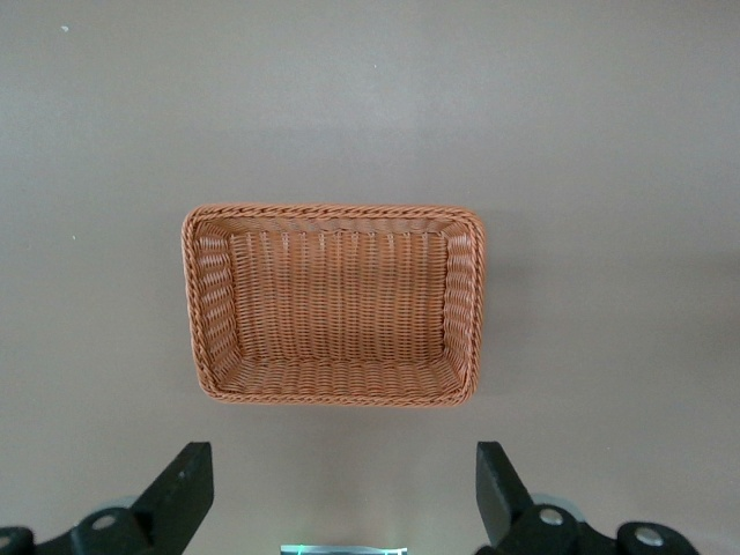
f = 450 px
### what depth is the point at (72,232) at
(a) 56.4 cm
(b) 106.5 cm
a

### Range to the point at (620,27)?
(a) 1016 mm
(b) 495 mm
b

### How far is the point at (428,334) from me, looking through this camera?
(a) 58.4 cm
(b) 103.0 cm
a

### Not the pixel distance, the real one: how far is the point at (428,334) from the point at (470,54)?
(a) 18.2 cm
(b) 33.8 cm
b

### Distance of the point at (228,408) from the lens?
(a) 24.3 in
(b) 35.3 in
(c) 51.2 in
a

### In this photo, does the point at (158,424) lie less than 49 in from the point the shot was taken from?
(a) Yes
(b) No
a

